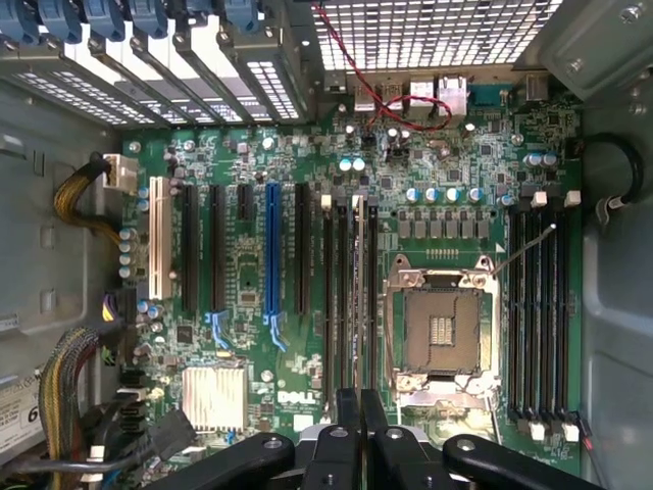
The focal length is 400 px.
Quick sanity check: the socket at <441, 330> more than 0.62 m out from the camera? Return JSON.
Answer:
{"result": false}
Say the depth of the silver heatsink at <214, 394>. Use meters. Return JSON.
Answer:
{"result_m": 0.281}
Give an estimate of the distance between the silver heatsink at <214, 394> and the socket at <441, 330>. Use meters. Return JSON.
Answer:
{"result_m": 0.164}
From this vantage point, how far off is the surface at <476, 424>? Use meters. Return JSON.
Answer:
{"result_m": 0.272}
